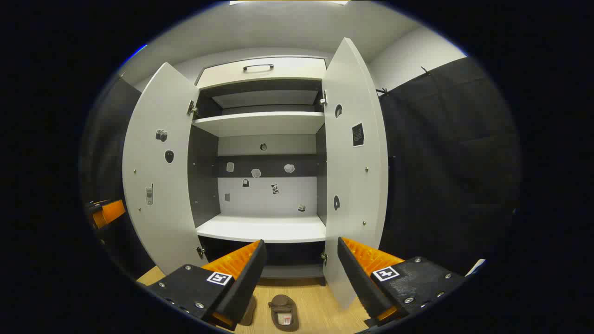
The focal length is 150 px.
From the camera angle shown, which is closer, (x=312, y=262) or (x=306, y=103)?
(x=312, y=262)

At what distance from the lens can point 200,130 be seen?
52.1 cm

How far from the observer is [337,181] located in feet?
1.257

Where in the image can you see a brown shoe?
[283, 313]

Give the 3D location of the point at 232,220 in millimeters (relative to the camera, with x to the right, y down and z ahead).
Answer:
(-305, 266, 615)

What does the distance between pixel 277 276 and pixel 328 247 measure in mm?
261

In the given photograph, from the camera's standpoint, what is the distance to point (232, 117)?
1.529 ft

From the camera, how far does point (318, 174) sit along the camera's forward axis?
28.24 inches

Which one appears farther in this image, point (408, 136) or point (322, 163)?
point (408, 136)

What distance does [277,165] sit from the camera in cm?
75.7

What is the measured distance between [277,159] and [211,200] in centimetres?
41.4

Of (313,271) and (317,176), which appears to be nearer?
(313,271)

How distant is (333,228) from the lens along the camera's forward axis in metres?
0.389

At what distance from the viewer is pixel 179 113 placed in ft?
1.113

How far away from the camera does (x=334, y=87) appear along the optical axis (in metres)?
0.344

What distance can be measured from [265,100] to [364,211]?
702 mm

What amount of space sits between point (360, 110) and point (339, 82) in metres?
0.156

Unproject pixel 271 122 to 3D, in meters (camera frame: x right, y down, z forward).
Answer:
(-0.103, -0.218, 0.557)
